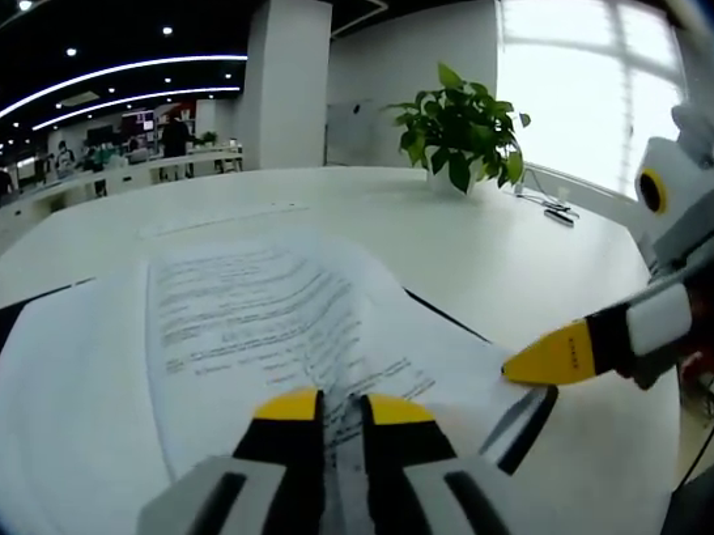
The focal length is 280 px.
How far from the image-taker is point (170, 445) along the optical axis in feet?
0.256

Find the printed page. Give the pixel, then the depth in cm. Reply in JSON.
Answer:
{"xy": [263, 308], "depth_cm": 17.6}

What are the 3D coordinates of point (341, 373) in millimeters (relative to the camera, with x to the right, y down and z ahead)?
(-7, 53, 131)

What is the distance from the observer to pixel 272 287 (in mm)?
201

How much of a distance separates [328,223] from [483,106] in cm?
57.6

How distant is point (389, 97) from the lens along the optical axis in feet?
8.946

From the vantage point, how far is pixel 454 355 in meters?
0.146

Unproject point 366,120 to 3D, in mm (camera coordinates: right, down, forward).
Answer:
(130, -1721, 2914)

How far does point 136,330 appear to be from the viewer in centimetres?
13.6

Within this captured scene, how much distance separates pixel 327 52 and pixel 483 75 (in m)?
1.635

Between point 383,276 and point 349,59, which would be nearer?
point 383,276

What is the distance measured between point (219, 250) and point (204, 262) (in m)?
0.029

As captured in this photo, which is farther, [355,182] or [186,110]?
[186,110]

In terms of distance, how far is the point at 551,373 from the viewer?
0.313ft

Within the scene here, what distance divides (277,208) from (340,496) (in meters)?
0.429

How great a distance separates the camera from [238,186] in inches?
24.82

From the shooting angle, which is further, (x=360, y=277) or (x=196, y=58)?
(x=196, y=58)

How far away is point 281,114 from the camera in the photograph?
7.747ft
